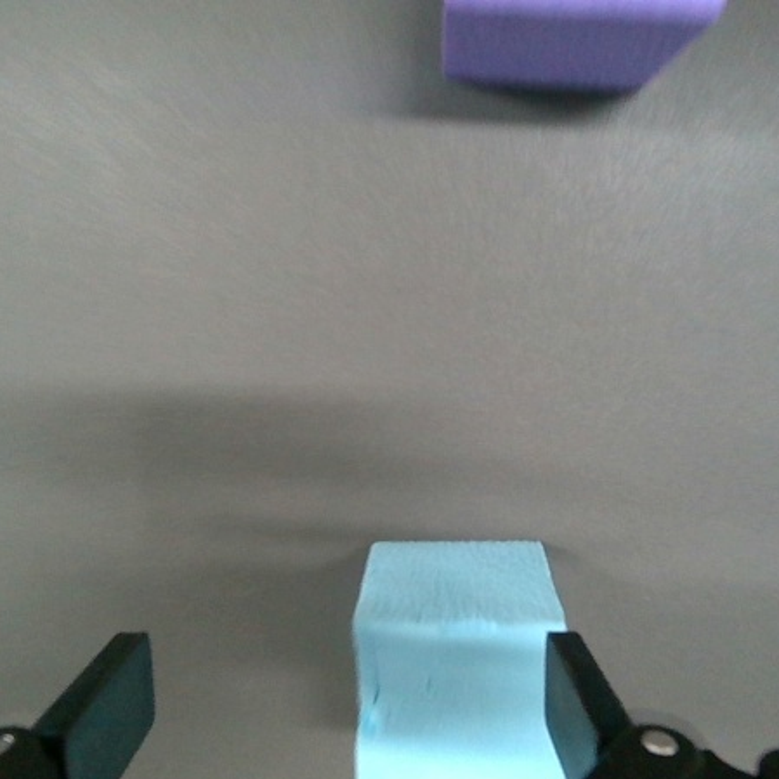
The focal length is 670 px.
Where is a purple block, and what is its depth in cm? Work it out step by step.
Pixel: (575, 40)
Opposite edges: (441, 48), (682, 48)
Span in the image = 682 - 441 = 241 px
Actual span: about 6.4 cm
Depth = focal length * actual span / span in the image = 670 * 6.4 / 241 = 17.8 cm
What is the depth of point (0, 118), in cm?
22.2
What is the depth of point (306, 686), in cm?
25.4
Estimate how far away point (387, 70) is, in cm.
21.1
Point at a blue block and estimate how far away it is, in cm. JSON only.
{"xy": [451, 677], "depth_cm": 17.8}
